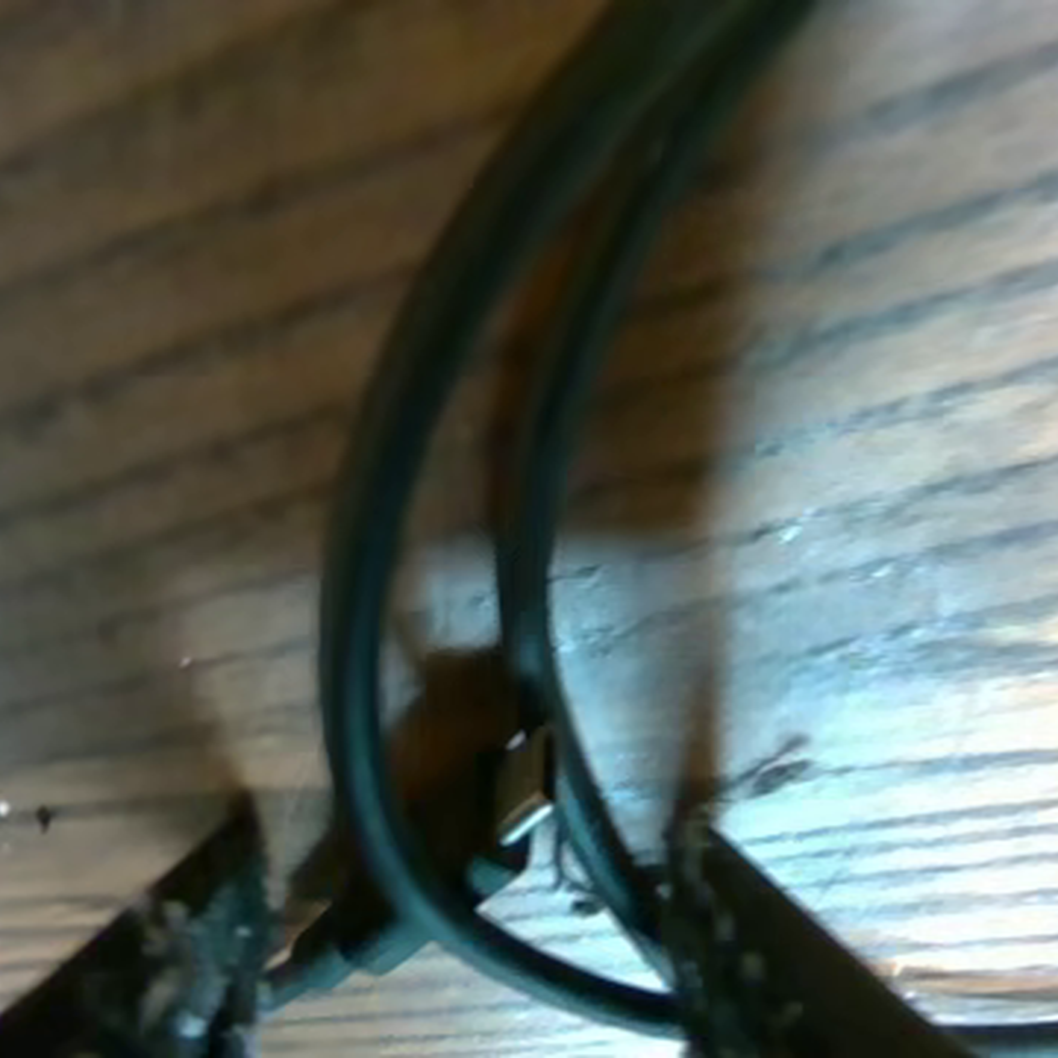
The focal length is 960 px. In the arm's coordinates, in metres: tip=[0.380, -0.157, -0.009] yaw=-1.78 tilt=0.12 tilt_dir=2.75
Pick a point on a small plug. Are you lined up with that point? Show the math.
Small plug: pixel (518, 794)
Going straight down, the gripper lands at: (468, 869)
Offset right in the picture ≈ 0.005 m
Offset up in the picture ≈ 0.015 m
Picture right, in the arm's axes = (cos(yaw), sin(yaw)) = (cos(-1.78), sin(-1.78)) = (-0.208, -0.978)
Picture up, in the arm's axes = (-sin(yaw), cos(yaw)) = (0.978, -0.208)
Move = offset right × picture right + offset up × picture up = 0.005 × (-0.208, -0.978) + 0.015 × (0.978, -0.208) = (0.014, -0.008) m
Target = tip + move = (0.380, -0.157) + (0.014, -0.008) = (0.394, -0.165) m
Distance to move = √(0.014² + (-0.008)²) = 0.016 m
Lined up (within 0.02 m)? 0.016 < 0.02, so yes
